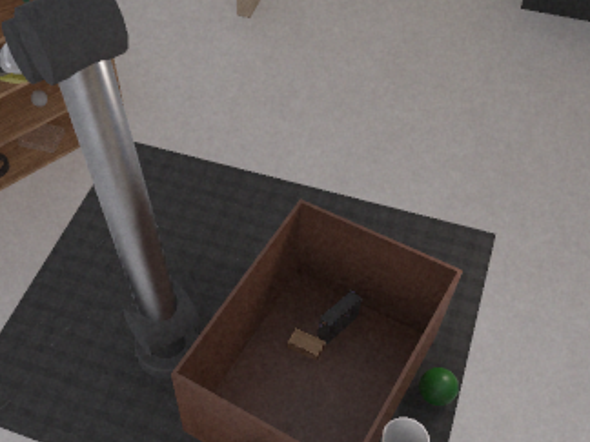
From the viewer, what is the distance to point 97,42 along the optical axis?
0.844m

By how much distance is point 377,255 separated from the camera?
4.185 ft

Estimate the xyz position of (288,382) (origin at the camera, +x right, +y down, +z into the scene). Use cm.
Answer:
(-1.1, 29.4, 129.5)

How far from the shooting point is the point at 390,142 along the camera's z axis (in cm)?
262.3

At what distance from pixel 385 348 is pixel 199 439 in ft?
1.260

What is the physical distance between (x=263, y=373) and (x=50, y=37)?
0.725 meters

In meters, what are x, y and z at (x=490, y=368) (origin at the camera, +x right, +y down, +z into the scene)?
(0.552, 0.419, 2.077)

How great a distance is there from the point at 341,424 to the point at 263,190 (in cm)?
56.2

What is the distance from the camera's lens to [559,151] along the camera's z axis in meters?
2.621

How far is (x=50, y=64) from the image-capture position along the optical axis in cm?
82.0

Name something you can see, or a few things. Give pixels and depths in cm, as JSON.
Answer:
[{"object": "box", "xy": [339, 317], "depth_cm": 130.8}]

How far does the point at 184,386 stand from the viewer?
41.99 inches

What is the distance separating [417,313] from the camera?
1.336 meters

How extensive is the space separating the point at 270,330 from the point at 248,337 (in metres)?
0.052

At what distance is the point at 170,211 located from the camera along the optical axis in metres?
1.540
